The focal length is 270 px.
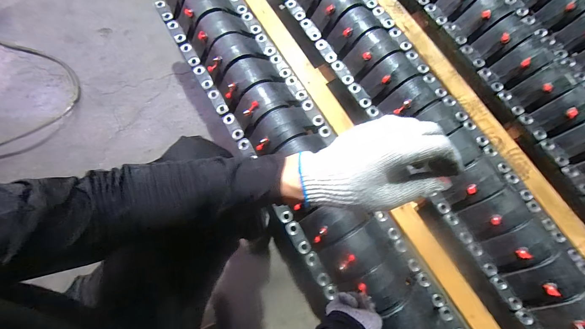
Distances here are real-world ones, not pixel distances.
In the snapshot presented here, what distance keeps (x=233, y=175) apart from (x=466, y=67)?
806 mm

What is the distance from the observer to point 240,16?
854 millimetres

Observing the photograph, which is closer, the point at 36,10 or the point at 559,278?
the point at 559,278

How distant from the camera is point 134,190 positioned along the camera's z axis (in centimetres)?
28.4

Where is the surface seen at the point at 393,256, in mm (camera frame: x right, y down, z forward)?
(232, 212, 616)

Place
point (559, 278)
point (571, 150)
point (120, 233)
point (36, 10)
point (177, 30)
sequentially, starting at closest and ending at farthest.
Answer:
point (120, 233) < point (559, 278) < point (571, 150) < point (177, 30) < point (36, 10)

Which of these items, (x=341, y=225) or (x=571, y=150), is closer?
(x=341, y=225)

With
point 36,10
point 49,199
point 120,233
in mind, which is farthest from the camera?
point 36,10

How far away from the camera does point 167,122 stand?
924 mm

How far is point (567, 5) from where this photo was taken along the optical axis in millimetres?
734

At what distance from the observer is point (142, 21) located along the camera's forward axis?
1.046 meters

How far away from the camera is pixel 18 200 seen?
0.723 ft

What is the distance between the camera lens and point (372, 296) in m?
0.562

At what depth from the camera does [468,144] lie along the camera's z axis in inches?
25.18

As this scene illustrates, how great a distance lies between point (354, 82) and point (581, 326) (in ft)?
2.391

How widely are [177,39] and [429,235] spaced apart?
91.5 cm

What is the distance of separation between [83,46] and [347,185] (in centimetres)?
121.9

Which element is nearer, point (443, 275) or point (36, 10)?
point (443, 275)

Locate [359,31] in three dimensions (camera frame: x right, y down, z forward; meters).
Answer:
(0.180, -0.356, 0.714)

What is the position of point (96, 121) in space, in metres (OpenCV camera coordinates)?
(-0.677, -0.149, 0.923)

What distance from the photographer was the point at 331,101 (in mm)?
830

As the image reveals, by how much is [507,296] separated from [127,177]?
807 mm

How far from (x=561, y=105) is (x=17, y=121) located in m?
1.649
